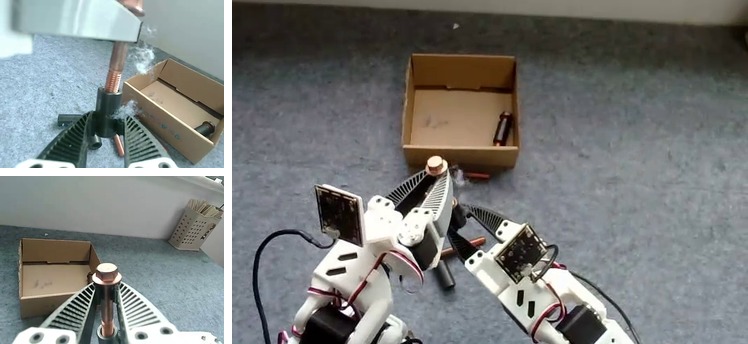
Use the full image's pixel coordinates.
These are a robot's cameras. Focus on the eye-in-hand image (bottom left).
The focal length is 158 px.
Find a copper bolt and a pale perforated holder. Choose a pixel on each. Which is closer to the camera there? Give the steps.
Copper bolt: pixel (107, 310), depth ≈ 11.9 cm
Pale perforated holder: pixel (194, 225), depth ≈ 58.4 cm
Comparison: 11.9 < 58.4
Closer to the camera: copper bolt
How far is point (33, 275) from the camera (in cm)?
32.2
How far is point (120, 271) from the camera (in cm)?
42.1
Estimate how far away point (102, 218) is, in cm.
51.9
